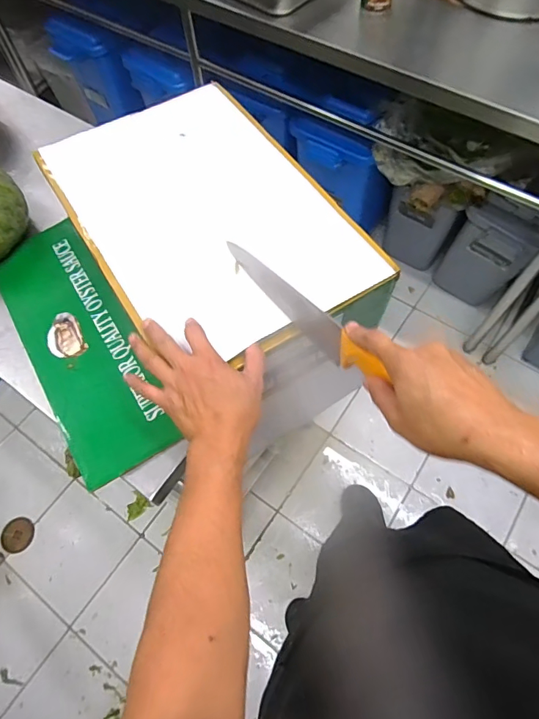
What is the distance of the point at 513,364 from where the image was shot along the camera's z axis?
1650 mm

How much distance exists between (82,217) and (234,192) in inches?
8.71

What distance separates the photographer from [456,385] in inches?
13.02

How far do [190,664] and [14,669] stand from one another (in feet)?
4.46

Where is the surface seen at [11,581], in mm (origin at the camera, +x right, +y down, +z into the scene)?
(-804, 692, 1380)

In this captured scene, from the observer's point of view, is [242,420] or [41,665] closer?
[242,420]

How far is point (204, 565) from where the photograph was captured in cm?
35.7

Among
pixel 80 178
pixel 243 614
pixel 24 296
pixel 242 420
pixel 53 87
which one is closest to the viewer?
pixel 243 614

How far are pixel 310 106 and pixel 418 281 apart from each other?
0.81 m

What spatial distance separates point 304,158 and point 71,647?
1683 millimetres

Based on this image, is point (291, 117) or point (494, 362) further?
point (494, 362)

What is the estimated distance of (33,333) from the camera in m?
0.71

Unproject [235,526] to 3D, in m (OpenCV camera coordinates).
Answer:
(-0.030, 0.150, 0.396)

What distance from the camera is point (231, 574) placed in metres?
0.37

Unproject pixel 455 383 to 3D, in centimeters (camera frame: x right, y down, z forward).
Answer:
(14.0, 1.8, 33.2)

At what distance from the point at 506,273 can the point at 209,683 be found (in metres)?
1.56

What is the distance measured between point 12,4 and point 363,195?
1838 millimetres

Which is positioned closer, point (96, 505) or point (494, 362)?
point (96, 505)

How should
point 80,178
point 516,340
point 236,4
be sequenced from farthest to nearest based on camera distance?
point 516,340 → point 236,4 → point 80,178

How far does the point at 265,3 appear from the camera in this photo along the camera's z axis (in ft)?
3.56

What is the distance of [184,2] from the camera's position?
1256mm

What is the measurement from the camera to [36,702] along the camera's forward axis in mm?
1240

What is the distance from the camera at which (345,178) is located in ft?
4.68
